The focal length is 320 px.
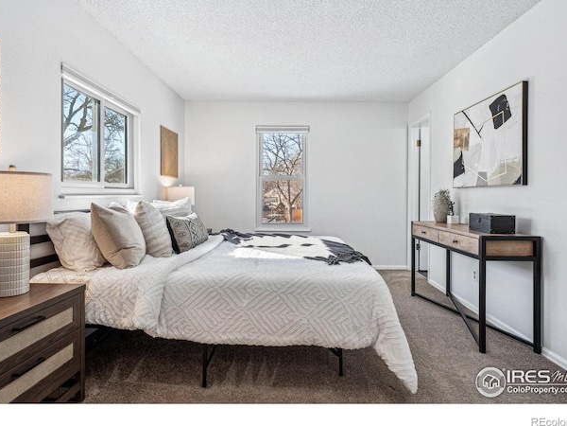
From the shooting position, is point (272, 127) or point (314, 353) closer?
point (314, 353)

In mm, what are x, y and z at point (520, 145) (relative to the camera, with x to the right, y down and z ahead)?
(1811, -517, 2444)

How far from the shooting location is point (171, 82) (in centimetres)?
406

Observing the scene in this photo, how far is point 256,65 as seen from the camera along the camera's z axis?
11.5 ft

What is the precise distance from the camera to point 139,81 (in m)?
3.40

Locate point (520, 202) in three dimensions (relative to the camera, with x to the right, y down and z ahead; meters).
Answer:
(1.84, -0.08, 2.48)

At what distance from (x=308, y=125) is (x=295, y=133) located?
0.22 meters

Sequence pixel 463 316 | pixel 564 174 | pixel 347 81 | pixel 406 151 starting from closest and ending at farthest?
pixel 564 174
pixel 463 316
pixel 347 81
pixel 406 151

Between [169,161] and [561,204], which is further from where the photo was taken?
[169,161]

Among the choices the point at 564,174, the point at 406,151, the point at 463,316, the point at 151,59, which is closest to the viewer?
the point at 564,174

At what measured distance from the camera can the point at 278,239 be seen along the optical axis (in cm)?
336

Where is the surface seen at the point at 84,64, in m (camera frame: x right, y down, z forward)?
(-1.54, -1.14, 2.53)

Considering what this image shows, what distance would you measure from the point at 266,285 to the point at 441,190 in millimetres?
2481

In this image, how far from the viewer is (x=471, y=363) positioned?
2.14m

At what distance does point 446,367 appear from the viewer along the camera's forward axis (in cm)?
208

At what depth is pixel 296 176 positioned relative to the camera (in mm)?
4861

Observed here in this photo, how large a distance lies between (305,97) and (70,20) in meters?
2.87

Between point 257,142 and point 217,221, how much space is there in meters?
1.31

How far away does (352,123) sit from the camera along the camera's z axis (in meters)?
4.75

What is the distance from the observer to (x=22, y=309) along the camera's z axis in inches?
55.6

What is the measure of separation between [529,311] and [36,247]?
345 cm

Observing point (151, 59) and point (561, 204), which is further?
point (151, 59)

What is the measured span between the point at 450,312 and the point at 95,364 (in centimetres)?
297
